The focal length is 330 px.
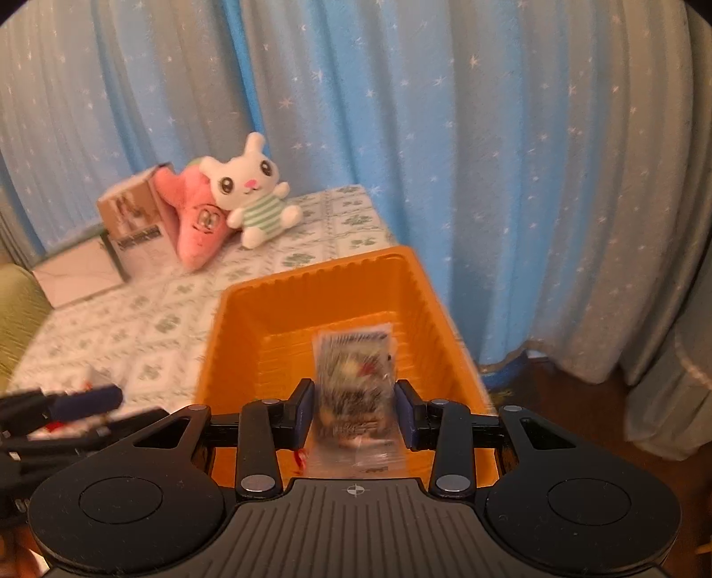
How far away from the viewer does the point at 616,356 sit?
0.87 metres

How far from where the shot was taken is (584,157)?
60.6cm

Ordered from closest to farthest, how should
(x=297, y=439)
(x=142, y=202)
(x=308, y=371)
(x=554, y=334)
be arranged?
(x=297, y=439), (x=308, y=371), (x=142, y=202), (x=554, y=334)

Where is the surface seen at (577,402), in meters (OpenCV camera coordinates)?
(0.789, 0.334, 0.952)

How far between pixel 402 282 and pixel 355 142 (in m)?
0.47

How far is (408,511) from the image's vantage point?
0.05 m

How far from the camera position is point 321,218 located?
0.59m

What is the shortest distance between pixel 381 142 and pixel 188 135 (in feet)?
1.56

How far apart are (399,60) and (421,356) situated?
0.61 meters

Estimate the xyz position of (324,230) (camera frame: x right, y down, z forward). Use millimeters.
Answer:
(-50, -128, 546)

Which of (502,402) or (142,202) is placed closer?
(142,202)

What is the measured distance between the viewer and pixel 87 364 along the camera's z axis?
0.39 m

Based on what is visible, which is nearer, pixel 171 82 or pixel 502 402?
pixel 171 82

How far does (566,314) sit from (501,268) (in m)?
0.36

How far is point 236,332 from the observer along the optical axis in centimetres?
32.8

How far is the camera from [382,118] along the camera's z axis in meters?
0.64

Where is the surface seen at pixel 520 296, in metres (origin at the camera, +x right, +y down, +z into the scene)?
(0.500, -0.035, 0.918)

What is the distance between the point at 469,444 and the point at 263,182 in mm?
522

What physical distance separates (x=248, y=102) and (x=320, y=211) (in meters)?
0.30

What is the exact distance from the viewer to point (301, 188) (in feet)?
2.33

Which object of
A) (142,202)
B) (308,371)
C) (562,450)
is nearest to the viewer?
(562,450)

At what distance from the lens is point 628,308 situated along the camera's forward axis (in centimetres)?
74.2

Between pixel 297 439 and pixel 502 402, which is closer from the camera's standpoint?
pixel 297 439
